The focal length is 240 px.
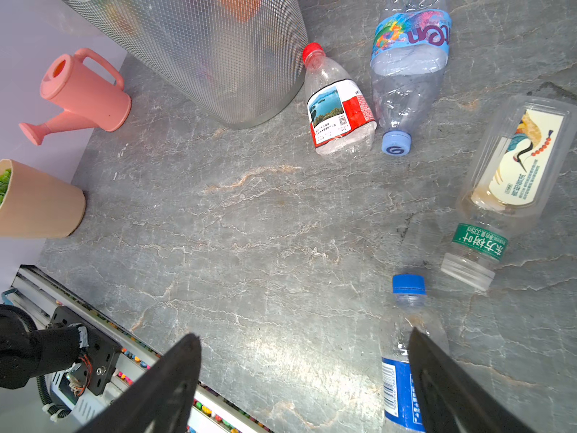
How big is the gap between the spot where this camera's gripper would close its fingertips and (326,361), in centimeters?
21.2

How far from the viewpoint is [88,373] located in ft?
1.337

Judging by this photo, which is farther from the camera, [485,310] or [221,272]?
[221,272]

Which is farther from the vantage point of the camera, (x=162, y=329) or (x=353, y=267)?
(x=162, y=329)

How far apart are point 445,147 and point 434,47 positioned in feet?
0.353

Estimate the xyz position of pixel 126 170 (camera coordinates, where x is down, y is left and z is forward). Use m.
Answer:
(-0.091, 0.339, 0.529)

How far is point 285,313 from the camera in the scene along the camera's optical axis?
1.018 ft

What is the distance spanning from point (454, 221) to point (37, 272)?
80.5 cm

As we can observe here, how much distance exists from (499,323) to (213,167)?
42.3 cm

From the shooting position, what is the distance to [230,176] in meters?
0.402

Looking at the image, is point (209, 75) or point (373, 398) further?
point (209, 75)

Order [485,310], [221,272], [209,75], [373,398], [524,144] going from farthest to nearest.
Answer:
[221,272]
[209,75]
[373,398]
[485,310]
[524,144]

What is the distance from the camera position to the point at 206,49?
278 millimetres

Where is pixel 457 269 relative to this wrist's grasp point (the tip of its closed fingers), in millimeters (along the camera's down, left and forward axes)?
(-3, -149, 119)

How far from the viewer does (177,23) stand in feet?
0.807

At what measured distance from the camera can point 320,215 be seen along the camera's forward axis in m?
0.321

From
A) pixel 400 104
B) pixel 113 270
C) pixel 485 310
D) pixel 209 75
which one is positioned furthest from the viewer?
pixel 113 270

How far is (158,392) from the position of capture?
2.93 inches

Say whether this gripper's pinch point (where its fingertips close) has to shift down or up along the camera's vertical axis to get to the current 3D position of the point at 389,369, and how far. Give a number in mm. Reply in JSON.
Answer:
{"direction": "down", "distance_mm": 75}

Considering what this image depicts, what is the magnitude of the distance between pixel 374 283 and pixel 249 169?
9.56 inches

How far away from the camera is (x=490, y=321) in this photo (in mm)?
223

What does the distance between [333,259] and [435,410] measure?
223 mm

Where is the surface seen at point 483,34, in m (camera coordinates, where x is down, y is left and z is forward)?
(-0.213, -0.246, 0.286)

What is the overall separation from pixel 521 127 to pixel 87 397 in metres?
0.656

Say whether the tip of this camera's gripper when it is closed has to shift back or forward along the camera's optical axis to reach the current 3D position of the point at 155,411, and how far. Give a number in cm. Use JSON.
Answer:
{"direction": "back", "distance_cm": 2.2}

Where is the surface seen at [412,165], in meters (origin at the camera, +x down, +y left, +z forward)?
(-0.058, -0.151, 0.287)

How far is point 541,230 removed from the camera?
0.222m
